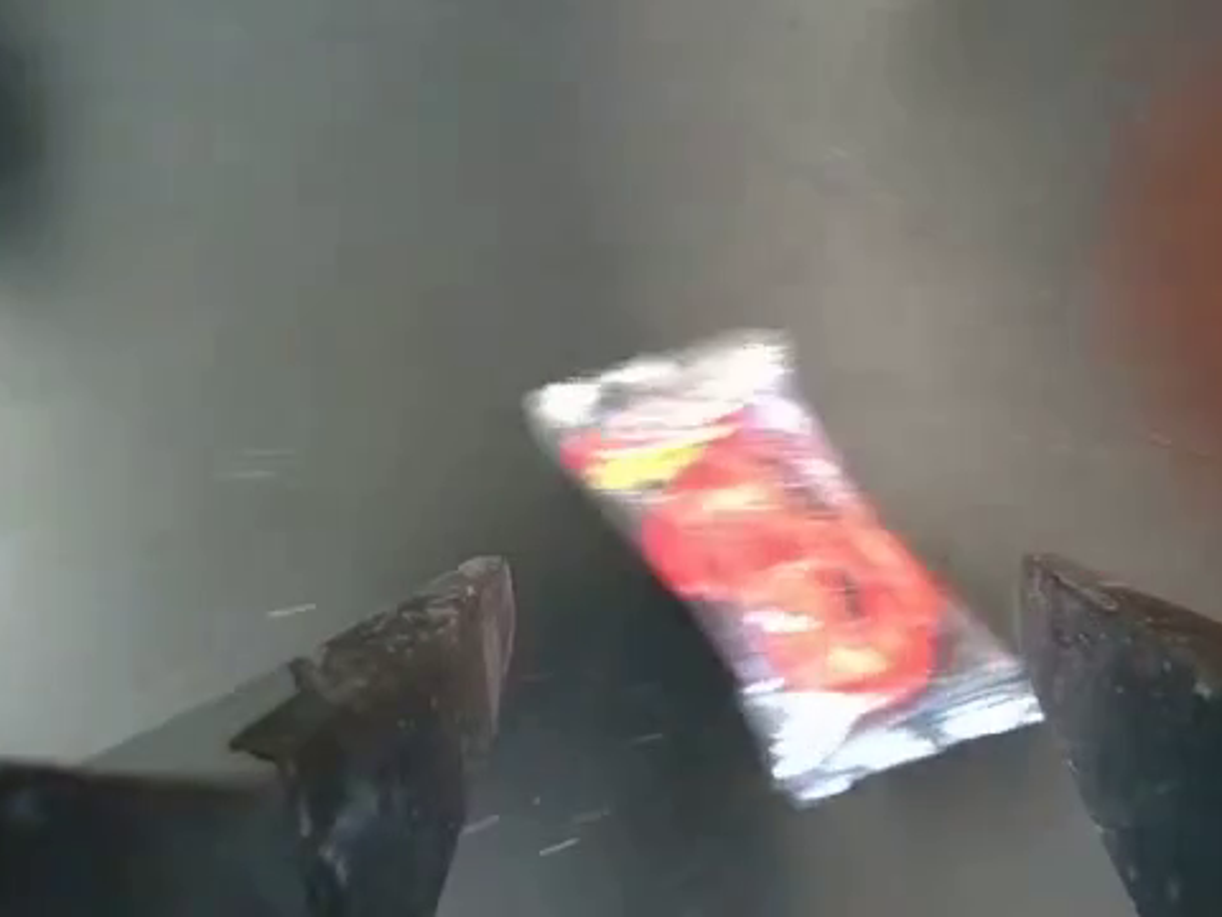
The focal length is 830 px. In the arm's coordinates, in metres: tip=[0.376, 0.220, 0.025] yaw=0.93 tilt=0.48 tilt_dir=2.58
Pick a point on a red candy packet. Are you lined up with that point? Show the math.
Red candy packet: at (882, 676)
Where the gripper would land: (771, 584)
Offset right in the image ≈ 0.018 m
Offset up in the image ≈ -0.014 m
Image right, in the arm's axes = (cos(yaw), sin(yaw)) = (cos(0.93), sin(0.93)) = (0.598, 0.802)
Image up, in the arm's axes = (-sin(yaw), cos(yaw)) = (-0.802, 0.598)
Move = offset right × image right + offset up × image up = 0.018 × (0.598, 0.802) + (-0.014) × (-0.802, 0.598) = (0.022, 0.006) m
New position = tip + move = (0.376, 0.220) + (0.022, 0.006) = (0.398, 0.226) m
Length of the move = √(0.022² + 0.006²) = 0.023 m
Lined up (within 0.02 m)? 0.023 ≥ 0.02, so no
